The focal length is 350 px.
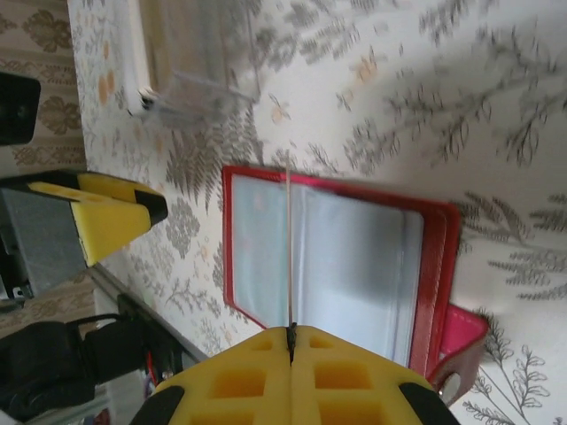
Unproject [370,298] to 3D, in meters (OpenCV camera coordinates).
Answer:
(0.039, 0.040, 0.158)

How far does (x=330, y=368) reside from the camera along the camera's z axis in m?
0.071

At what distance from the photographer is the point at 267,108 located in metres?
0.206

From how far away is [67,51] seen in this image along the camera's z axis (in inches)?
24.22

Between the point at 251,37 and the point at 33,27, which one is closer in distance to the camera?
the point at 251,37

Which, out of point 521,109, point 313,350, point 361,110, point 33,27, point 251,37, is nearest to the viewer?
point 313,350

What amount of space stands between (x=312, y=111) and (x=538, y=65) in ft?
0.322

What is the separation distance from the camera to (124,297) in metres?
0.494

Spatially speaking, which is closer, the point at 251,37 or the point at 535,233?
the point at 535,233

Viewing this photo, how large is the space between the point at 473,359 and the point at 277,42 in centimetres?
17.7

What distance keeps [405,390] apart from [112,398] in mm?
799

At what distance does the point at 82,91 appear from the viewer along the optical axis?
1.754ft

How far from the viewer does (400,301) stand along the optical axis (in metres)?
0.149

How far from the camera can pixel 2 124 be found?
0.633 feet

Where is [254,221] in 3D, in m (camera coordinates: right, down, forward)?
(-0.019, 0.006, 0.215)

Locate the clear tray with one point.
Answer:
(190, 85)

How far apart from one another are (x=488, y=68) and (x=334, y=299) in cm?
11.9

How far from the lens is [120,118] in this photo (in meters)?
0.414
